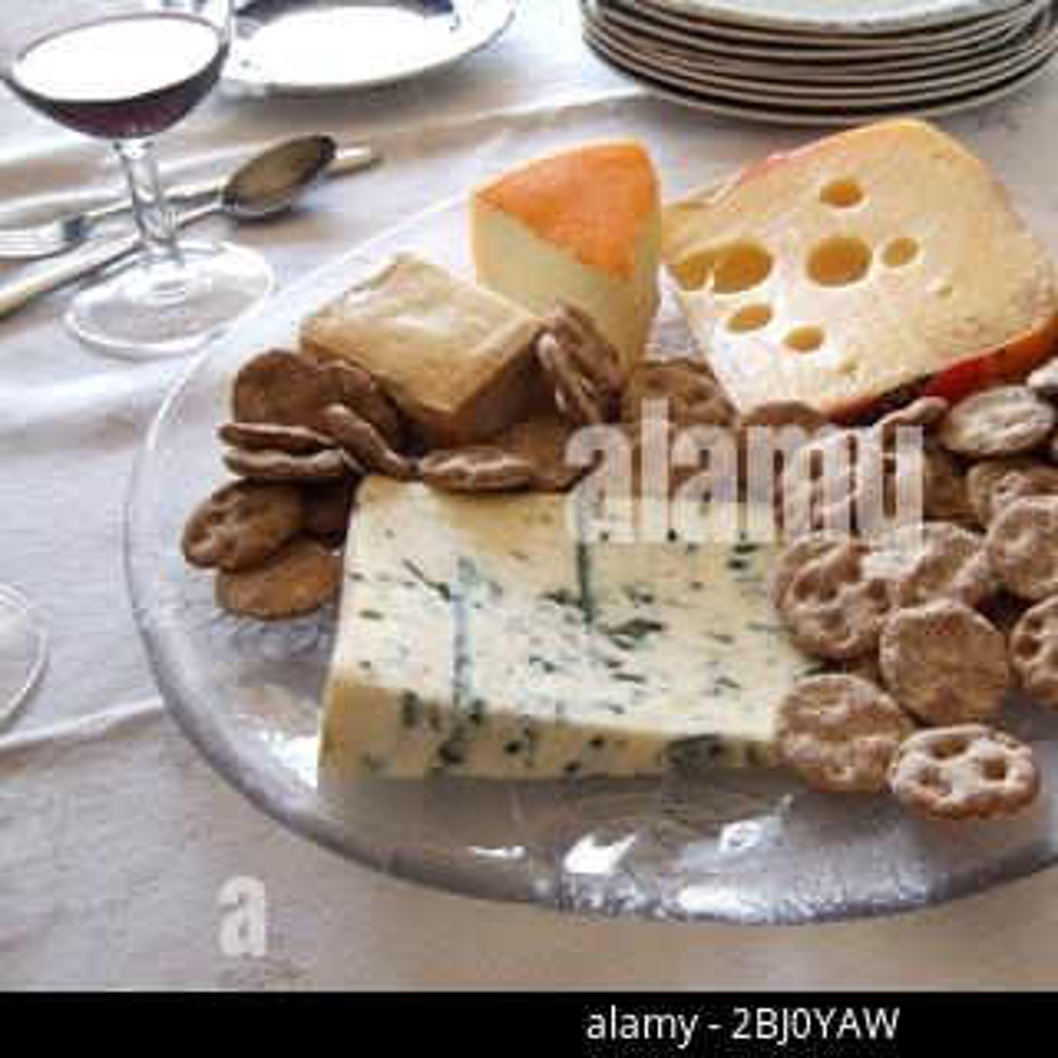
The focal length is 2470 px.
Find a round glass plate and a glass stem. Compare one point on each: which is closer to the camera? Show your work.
Round glass plate: at (712, 814), depth ≈ 68.6 cm
Glass stem: at (150, 203), depth ≈ 90.9 cm
Depths: 68.6 < 90.9
Closer to the camera: round glass plate
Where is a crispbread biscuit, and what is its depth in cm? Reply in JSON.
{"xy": [963, 772], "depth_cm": 67.1}
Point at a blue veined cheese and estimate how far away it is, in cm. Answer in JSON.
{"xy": [543, 646], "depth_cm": 72.6}
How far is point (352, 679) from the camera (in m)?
0.691
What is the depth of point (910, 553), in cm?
74.0
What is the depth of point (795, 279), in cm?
87.5
